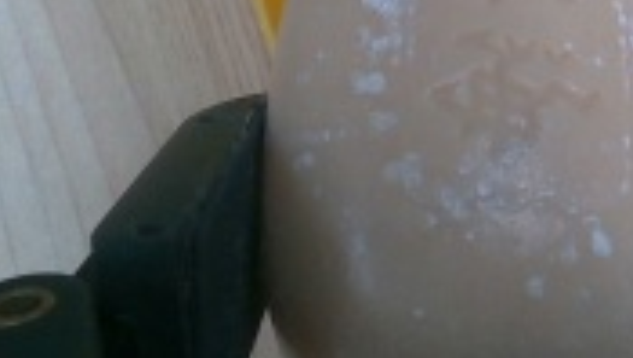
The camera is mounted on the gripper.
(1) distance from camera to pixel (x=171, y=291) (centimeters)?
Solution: 7.0 cm
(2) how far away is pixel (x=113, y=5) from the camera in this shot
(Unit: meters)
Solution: 0.170 m
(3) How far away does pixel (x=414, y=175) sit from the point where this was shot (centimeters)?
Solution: 7.3 cm
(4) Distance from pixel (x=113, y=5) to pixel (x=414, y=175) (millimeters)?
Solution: 115 mm
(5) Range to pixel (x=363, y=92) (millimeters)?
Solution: 75 mm
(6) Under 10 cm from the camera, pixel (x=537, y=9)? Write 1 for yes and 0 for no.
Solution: 1
